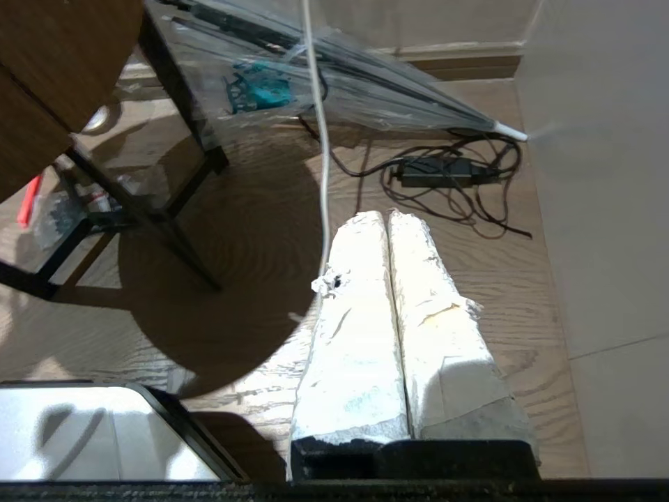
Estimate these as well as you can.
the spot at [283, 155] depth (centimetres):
84
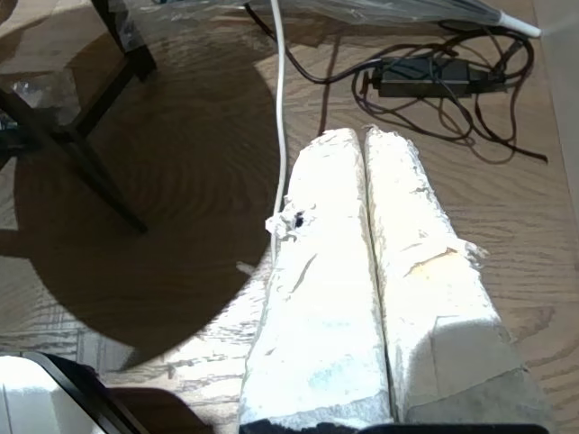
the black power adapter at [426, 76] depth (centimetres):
76
